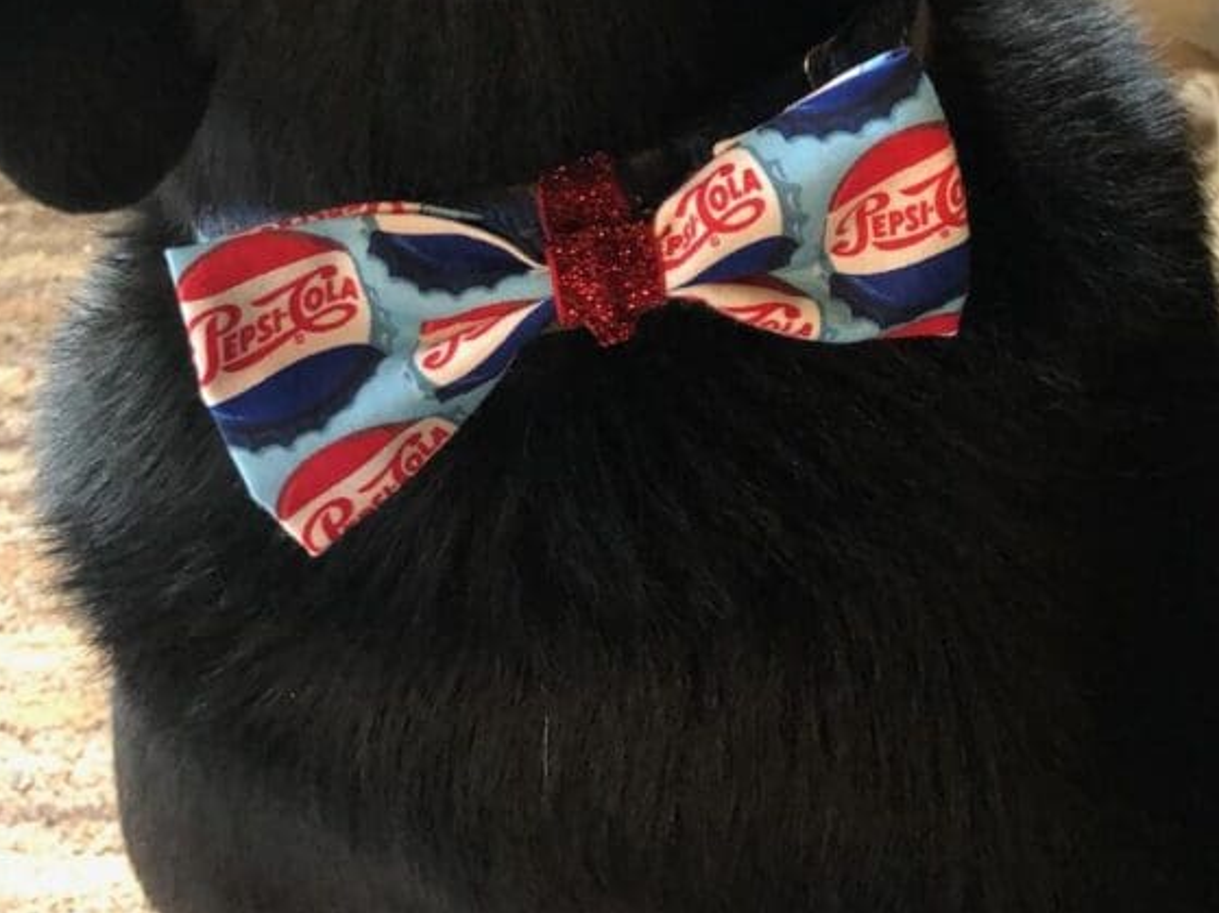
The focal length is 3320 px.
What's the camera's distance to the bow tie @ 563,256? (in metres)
0.535 m.
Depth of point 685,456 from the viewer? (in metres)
0.554 m.
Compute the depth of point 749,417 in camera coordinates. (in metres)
0.557 m.
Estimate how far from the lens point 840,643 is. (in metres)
0.551 m.
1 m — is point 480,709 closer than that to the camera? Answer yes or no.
Yes.
